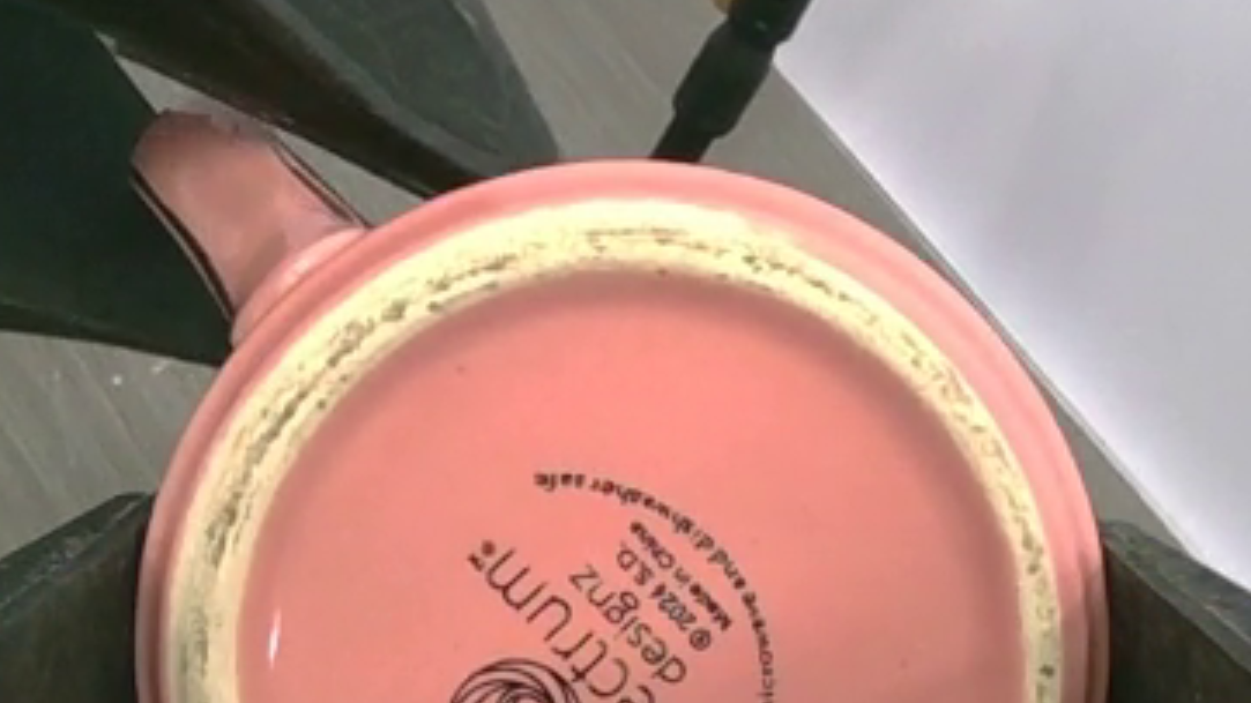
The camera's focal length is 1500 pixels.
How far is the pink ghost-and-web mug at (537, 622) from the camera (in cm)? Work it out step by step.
Actual size ≈ 7.7 cm
Endpoints: (139, 625), (1103, 618)
Apparent size = √((1103 − 139)² + (625 − 618)²) = 964 px
Distance = focal length × actual size ÷ apparent size = 1500 × 7.7 ÷ 964 = 12.0 cm
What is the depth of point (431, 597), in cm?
11.8
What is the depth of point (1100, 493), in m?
0.677
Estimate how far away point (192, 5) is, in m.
0.150
